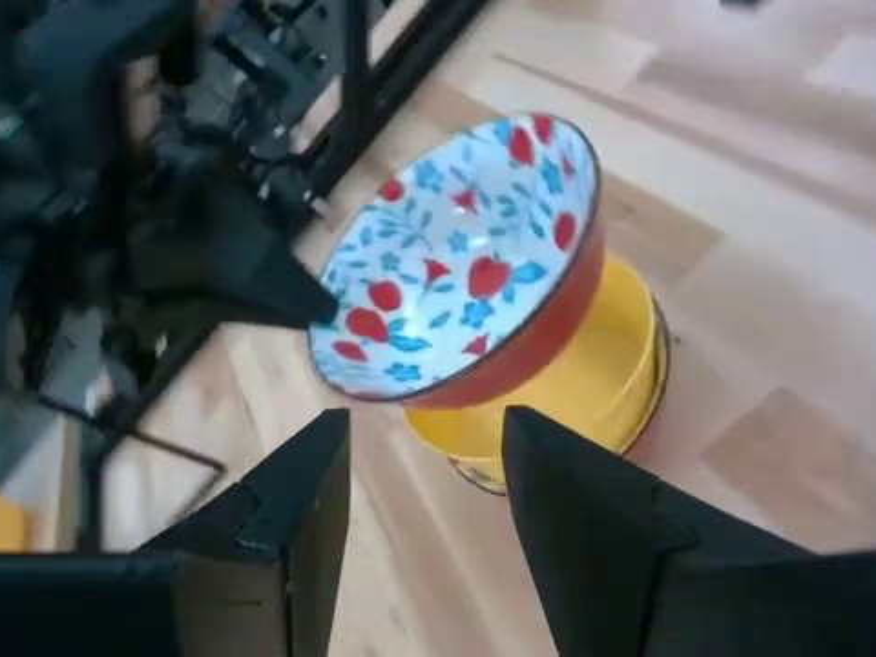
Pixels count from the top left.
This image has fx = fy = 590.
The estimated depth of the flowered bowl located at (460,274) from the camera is 244 millimeters.
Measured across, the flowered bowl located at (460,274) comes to 113 millimeters.
